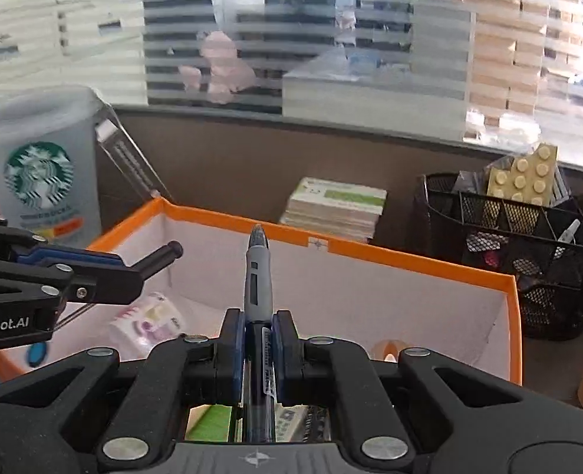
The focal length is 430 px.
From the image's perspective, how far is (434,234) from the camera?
1.237 feet

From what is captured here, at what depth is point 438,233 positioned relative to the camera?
37.0 cm

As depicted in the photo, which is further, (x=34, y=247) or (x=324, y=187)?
(x=324, y=187)

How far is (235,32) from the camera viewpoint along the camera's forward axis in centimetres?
43.2

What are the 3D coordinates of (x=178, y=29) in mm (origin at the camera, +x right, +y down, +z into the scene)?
(-125, -235, 447)

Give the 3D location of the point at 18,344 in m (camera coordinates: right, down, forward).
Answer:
(-0.090, 0.037, 0.124)

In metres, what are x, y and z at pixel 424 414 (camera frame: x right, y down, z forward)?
(0.025, 0.032, 0.074)

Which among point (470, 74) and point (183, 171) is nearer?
point (470, 74)

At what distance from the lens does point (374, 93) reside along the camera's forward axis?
1.395ft

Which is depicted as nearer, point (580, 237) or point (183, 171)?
point (580, 237)

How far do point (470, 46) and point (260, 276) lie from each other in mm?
357

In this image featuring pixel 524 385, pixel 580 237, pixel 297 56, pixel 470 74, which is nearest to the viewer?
pixel 524 385

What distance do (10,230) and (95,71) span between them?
0.416m

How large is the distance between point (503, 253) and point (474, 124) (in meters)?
0.139

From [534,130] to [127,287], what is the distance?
1.308ft

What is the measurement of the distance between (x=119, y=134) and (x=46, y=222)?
0.120 metres

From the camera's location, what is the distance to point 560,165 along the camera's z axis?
1.271 ft

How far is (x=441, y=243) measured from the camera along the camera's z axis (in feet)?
1.215

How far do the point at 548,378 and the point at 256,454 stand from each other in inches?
14.51

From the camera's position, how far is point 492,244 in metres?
0.350

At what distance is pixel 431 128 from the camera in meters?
0.424

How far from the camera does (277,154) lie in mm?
481

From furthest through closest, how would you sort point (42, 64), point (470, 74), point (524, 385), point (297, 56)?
point (42, 64), point (297, 56), point (470, 74), point (524, 385)
